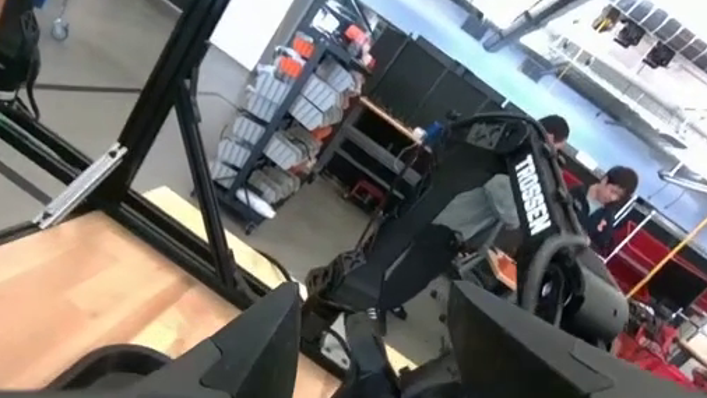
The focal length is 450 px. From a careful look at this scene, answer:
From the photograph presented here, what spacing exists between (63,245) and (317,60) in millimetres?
2150

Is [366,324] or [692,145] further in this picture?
[692,145]

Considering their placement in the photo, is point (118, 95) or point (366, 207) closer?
point (118, 95)

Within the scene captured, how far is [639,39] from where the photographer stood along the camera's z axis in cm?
381.5

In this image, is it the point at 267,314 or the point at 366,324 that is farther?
the point at 366,324

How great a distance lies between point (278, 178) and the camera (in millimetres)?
2914

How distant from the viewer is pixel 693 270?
10.396ft

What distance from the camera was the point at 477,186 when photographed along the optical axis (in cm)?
55.0

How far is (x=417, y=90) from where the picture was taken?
399.7cm

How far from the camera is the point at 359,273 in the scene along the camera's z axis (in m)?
0.601

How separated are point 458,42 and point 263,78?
2.581 m

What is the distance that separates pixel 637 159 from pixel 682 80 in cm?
71.5

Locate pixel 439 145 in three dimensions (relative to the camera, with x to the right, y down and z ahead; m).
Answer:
(0.101, -0.062, 0.556)

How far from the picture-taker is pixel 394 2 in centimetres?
464.0

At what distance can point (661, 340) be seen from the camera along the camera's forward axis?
7.645 feet

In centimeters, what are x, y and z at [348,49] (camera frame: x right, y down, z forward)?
(-3.2, -84.3, 264.2)

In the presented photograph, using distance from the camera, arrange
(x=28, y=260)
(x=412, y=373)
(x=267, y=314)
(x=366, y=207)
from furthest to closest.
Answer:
(x=366, y=207) → (x=28, y=260) → (x=412, y=373) → (x=267, y=314)

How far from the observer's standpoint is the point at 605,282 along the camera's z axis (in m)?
0.339

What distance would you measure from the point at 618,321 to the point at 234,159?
253.8 cm

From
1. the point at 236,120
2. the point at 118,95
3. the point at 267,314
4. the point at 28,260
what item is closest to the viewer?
the point at 267,314

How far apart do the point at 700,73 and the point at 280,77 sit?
332.6cm

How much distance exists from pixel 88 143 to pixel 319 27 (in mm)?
1446

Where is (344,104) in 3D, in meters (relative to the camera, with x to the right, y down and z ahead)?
(-0.061, -0.589, 2.896)
